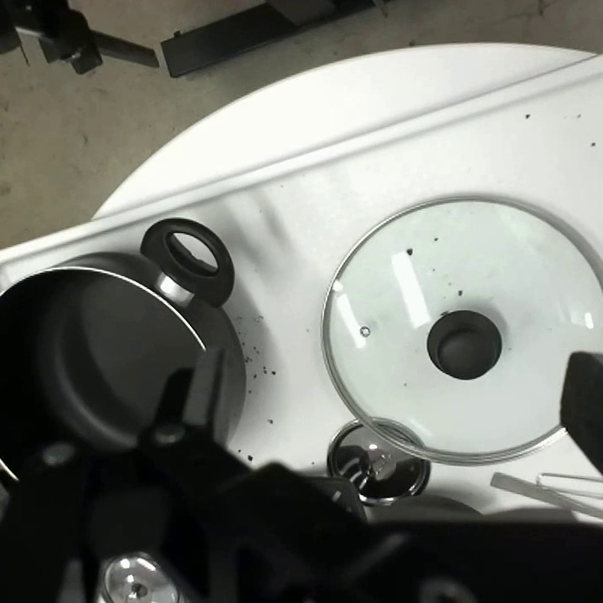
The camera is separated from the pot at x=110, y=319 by 630 mm.
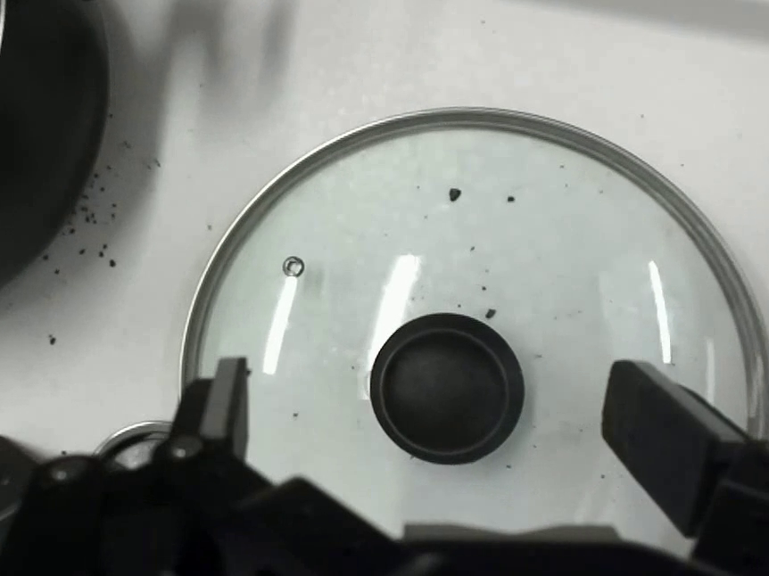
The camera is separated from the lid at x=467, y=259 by 294 mm.
